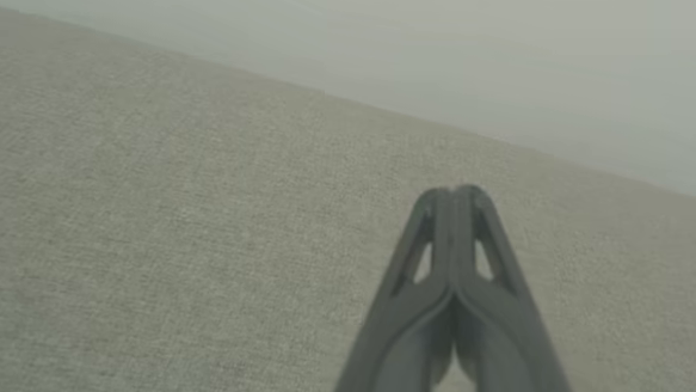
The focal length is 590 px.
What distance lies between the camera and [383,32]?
625 mm

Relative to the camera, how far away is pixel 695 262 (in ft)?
1.21

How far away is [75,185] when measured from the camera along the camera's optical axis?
304mm

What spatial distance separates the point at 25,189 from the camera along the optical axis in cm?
29.5

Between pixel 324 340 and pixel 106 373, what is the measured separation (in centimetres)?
7.9

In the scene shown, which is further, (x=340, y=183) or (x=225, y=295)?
(x=340, y=183)

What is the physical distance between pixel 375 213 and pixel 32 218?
0.16 metres

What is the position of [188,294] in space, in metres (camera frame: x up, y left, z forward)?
(-0.040, 0.064, 0.263)

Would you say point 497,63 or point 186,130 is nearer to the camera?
point 186,130

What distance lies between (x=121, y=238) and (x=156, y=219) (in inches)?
0.76

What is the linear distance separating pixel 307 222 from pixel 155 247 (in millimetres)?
71

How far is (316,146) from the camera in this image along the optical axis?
385mm

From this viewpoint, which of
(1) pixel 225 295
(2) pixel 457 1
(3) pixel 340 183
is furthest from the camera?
(2) pixel 457 1

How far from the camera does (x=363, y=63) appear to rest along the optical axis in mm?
646

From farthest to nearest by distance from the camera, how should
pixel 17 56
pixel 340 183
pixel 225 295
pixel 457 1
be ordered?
pixel 457 1 > pixel 17 56 > pixel 340 183 > pixel 225 295

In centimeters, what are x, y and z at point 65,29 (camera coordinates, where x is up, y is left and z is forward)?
(12.1, 20.0, 46.3)

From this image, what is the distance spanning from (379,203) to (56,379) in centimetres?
17.6

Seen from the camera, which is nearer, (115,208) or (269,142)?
(115,208)

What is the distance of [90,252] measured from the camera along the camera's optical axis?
27.1 centimetres

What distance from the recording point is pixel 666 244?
1.244 ft

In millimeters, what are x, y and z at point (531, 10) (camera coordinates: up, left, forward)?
(198, -192, 588)

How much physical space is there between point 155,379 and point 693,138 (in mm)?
648

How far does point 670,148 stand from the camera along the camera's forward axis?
65.3 cm
